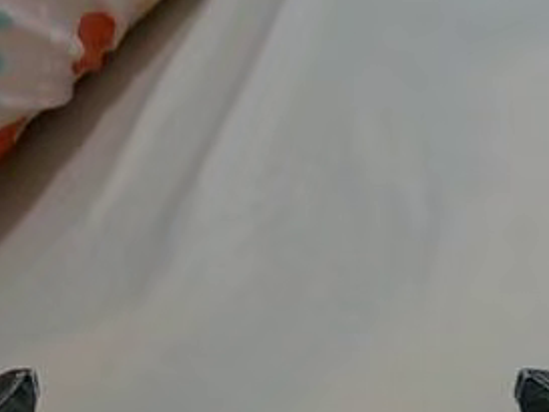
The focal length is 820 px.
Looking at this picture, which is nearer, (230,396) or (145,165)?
(230,396)

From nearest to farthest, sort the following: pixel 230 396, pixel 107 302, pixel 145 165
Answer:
pixel 230 396 → pixel 107 302 → pixel 145 165

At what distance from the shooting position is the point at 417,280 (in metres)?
0.308

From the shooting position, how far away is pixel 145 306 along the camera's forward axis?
0.351 m

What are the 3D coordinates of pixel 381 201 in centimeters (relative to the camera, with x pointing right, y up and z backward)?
(4.6, 0.1, -35.8)

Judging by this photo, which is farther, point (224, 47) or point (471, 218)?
point (224, 47)

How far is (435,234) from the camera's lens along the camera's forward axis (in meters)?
0.328

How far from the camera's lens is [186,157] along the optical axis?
1.473 ft

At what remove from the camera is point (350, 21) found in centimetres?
52.2

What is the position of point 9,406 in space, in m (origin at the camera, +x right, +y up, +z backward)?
(-0.033, -0.025, -0.096)

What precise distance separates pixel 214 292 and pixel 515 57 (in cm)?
20.3

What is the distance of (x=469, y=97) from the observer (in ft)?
1.337

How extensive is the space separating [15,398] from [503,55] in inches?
14.98

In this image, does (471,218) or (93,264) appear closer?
(471,218)

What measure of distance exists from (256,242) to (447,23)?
7.87 inches

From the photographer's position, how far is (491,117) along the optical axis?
1.272 feet

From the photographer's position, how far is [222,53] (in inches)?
20.95

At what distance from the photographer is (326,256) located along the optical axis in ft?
1.111

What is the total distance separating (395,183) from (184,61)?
0.713 feet

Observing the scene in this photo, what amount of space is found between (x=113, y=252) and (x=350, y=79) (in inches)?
6.54

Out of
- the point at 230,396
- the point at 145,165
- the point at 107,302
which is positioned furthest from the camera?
the point at 145,165

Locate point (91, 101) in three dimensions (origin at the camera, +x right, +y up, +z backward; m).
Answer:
(-0.118, 0.067, -0.522)

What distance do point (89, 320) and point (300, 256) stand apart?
99mm
